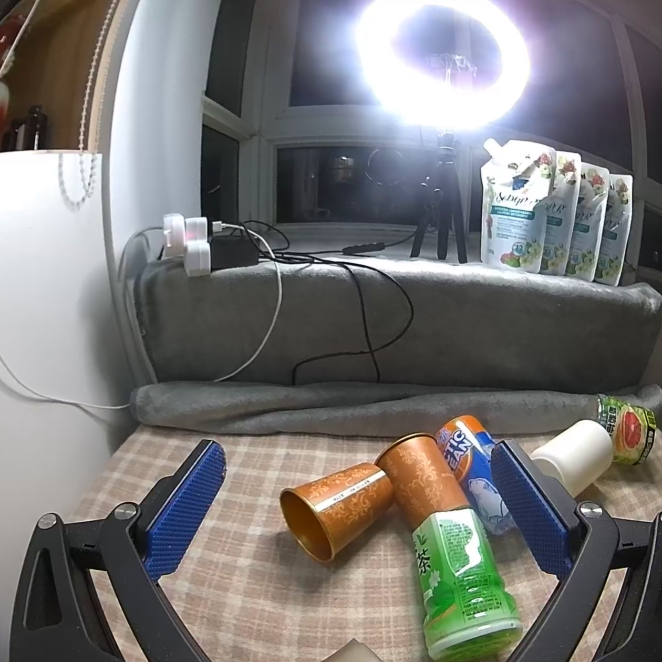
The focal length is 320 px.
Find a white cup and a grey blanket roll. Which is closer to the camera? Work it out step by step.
White cup: at (579, 454), depth ~ 25.7 cm
Grey blanket roll: at (342, 409), depth ~ 38.4 cm
Depths: 25.7 < 38.4
Closer: white cup
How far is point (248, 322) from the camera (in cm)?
38.0
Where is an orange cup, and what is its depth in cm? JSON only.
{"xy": [328, 510], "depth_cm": 22.0}
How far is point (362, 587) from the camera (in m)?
0.21
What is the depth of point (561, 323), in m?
0.37
